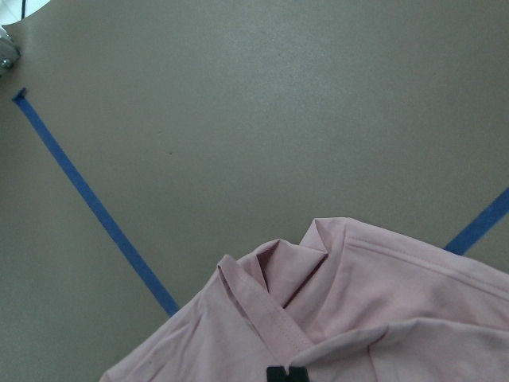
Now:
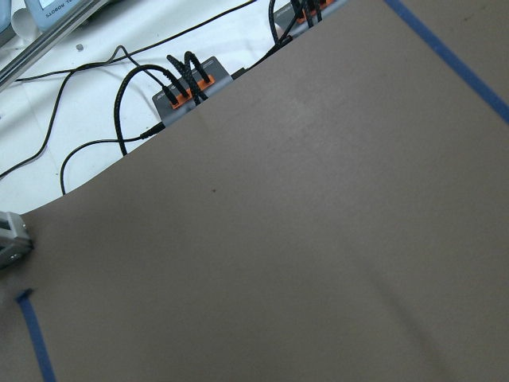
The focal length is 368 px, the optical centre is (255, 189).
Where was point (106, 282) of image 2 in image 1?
[89, 63]
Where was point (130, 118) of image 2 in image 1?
out of view
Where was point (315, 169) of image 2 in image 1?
out of view
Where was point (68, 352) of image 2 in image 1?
[67, 125]
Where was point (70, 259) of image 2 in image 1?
[54, 56]
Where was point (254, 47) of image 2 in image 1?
out of view
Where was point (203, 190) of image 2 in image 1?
out of view
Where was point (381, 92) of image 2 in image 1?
out of view
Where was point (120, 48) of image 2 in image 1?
out of view
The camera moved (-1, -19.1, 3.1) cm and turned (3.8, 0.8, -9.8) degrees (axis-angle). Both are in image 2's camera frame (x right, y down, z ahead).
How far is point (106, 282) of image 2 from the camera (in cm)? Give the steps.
In image 1: (89, 63)
Lens distortion: small
With the camera's turn undone = (89, 63) rotated by (-3.8, -0.8, 9.8) degrees = (108, 63)
Disparity in y = 63 - 282 = -219 px
Pixels from centre = 63 - 189 = -126 px
Depth = (focal length * move down - pixels from centre * move ahead) / disparity = (368 * (-19.1) - (-126) * 3.1) / (-219) = (-7028.8 - (-390.6)) / (-219) = -6638.2 / (-219) = 30.3 cm
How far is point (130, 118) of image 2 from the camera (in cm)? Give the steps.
In image 1: out of view, so can't triangulate
Depth by eye ~ 46.8 cm
